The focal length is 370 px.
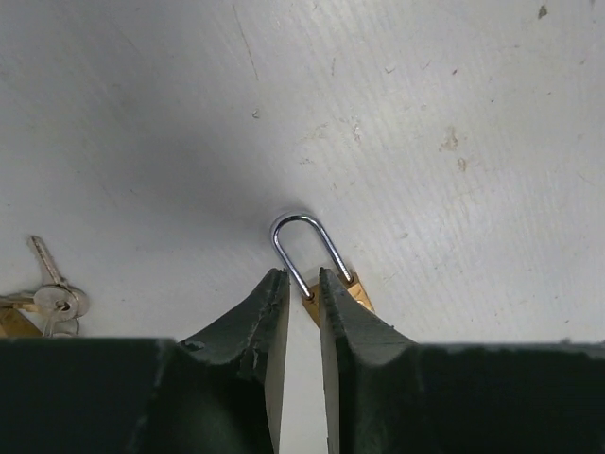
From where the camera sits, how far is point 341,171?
0.507 ft

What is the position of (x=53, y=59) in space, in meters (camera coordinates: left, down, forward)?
(0.080, -0.055, 0.117)

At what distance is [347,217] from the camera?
0.167 meters

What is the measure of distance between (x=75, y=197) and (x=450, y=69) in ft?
0.497

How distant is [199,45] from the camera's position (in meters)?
0.121

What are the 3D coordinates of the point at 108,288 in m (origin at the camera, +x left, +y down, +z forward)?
(0.089, 0.026, 0.167)

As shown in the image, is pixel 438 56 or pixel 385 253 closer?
pixel 438 56

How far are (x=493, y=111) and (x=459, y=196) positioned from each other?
0.039 m

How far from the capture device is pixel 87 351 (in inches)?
1.31

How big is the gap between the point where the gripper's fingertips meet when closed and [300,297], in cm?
4.2

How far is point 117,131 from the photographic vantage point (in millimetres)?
132

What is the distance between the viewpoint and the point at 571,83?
149 millimetres

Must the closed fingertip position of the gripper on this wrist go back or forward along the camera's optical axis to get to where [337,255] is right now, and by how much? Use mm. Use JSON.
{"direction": "forward", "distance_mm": 27}

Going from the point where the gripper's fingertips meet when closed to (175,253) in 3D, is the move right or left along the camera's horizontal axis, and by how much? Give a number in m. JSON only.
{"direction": "left", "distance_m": 0.056}

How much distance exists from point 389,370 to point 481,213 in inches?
6.23

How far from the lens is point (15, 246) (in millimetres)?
149

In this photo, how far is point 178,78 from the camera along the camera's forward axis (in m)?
0.126

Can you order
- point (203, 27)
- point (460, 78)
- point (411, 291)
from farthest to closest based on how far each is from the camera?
point (411, 291) → point (460, 78) → point (203, 27)

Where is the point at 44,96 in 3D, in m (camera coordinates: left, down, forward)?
(0.086, -0.045, 0.122)

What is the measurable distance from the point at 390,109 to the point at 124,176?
10.6cm

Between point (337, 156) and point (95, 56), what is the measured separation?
0.091m

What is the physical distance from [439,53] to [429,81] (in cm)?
1.0

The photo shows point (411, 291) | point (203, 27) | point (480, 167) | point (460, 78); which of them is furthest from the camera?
point (411, 291)

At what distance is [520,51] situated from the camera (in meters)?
0.139

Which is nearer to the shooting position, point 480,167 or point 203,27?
point 203,27

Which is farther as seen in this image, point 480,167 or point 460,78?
point 480,167

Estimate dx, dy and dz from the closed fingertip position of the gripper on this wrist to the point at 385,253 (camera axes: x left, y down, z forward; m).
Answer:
(-0.040, -0.007, 0.032)
